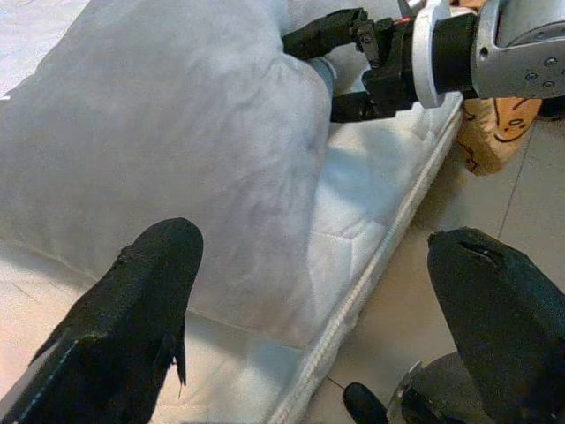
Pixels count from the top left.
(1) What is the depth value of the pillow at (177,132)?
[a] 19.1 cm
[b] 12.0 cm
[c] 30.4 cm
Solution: a
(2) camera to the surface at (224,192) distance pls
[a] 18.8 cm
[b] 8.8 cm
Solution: a
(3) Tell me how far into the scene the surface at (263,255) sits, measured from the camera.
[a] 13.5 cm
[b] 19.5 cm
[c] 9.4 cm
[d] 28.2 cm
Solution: b
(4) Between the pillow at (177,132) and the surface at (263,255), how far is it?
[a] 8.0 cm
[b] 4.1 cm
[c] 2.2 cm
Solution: a
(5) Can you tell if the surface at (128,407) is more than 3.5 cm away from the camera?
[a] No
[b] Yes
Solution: b
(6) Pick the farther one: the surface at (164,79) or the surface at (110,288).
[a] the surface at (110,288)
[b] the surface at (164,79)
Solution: b
